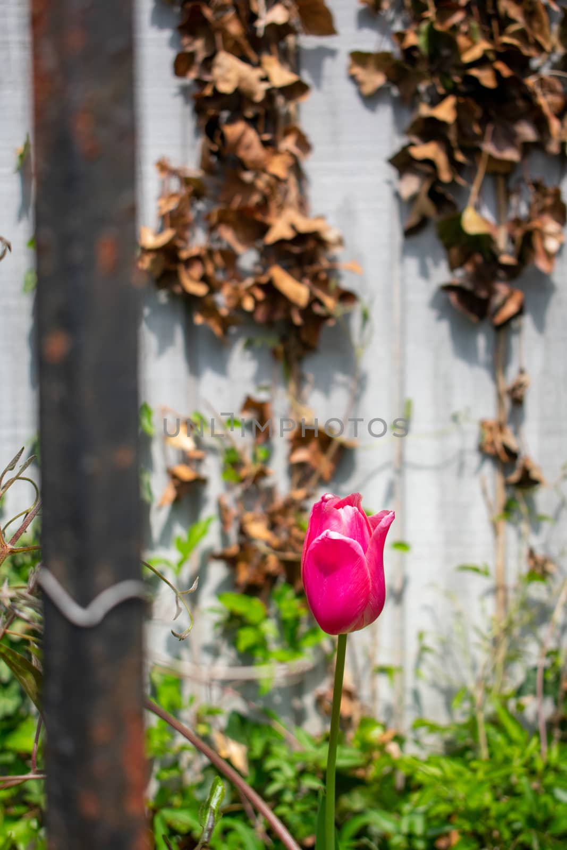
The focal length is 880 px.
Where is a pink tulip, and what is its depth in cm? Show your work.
Position in the image: (345, 563)
Endpoints: (344, 632), (347, 496)
Size in pixels = sqrt((347 - 344)^2 + (632 - 496)^2) = 136 px
Real size: about 6.3 cm
Distance = focal length * real size / size in pixels = 880 * 6.3 / 136 = 40.8 cm
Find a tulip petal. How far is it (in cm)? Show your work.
Position in the image: (378, 565)
Endpoints: (371, 622), (382, 511)
Size in pixels = sqrt((382 - 371)^2 + (622 - 511)^2) = 112 px
Real size: about 5.3 cm
Distance = focal length * real size / size in pixels = 880 * 5.3 / 112 = 41.6 cm
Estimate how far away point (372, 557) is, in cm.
41.2
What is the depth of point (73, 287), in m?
0.304
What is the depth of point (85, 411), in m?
0.306
